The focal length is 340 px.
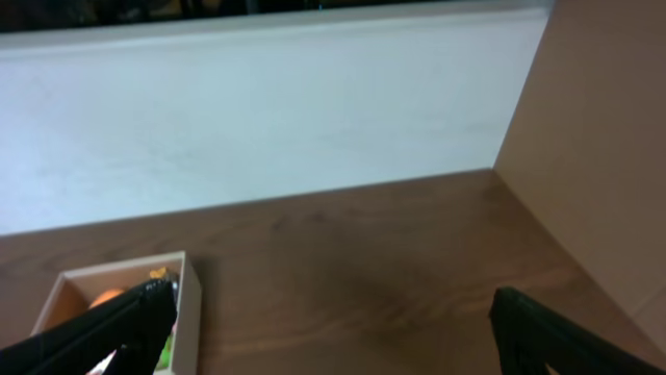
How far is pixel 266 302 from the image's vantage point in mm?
583

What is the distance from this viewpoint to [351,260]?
2.123ft

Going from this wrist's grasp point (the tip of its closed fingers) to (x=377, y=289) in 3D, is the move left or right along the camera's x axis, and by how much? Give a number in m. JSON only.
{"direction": "right", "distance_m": 0.084}

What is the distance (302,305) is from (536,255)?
453 mm

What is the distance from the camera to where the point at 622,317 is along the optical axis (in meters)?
0.544

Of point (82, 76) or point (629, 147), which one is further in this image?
point (82, 76)

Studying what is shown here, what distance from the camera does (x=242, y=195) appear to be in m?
0.759

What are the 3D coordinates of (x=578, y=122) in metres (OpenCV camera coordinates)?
(0.442, -0.113, 0.595)

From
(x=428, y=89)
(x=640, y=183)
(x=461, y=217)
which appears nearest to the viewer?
(x=640, y=183)

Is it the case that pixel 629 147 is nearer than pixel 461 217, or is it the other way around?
pixel 629 147

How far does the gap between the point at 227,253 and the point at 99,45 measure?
0.416m

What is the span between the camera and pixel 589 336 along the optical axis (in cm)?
6.6

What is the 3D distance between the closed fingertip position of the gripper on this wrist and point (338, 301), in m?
0.513

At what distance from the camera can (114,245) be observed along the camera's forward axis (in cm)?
69.1

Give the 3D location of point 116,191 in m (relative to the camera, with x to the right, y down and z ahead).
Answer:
(-0.439, 0.010, 0.688)

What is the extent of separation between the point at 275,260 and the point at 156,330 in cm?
57.6

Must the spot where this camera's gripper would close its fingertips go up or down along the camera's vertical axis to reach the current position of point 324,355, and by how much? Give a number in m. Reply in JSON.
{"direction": "down", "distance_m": 0.223}

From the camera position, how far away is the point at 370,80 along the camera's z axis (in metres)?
0.645

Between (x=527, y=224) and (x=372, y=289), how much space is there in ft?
1.219

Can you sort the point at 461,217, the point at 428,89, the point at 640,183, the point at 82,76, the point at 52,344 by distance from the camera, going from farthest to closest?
the point at 461,217 → the point at 428,89 → the point at 82,76 → the point at 640,183 → the point at 52,344

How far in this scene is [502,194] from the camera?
0.781 metres

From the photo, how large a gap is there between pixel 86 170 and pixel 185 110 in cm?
23.5

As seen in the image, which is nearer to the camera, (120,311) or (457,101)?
(120,311)

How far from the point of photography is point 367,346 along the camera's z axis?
0.520 meters

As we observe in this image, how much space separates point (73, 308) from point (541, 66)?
93.3cm

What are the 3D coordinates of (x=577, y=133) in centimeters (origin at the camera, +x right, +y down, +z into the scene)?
(44.3, -9.4, 60.0)

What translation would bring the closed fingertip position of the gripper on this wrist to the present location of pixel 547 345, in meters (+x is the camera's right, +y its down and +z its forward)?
(0.047, 0.000, -0.022)
